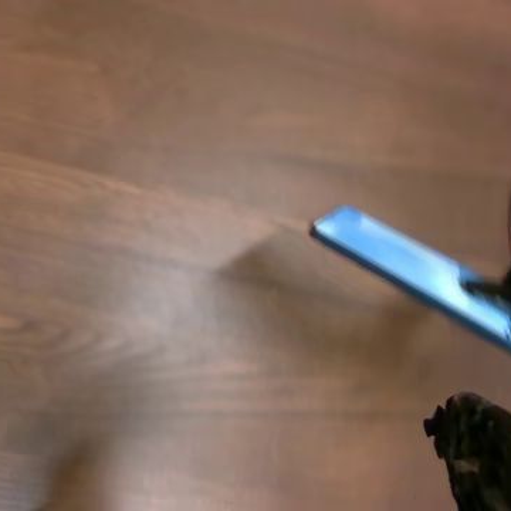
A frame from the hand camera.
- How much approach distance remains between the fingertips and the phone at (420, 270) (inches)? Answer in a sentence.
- To be level with the phone at (420, 270), the gripper must still advance 8.6 inches.
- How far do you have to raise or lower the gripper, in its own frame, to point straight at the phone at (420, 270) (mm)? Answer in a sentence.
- The TCP, moving up or down in the gripper's own frame to center on the phone at (420, 270), needs to go 80 millimetres down.
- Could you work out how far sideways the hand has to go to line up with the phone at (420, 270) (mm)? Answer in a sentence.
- The lateral offset of the phone at (420, 270) from the gripper fingertips is 164 millimetres right.
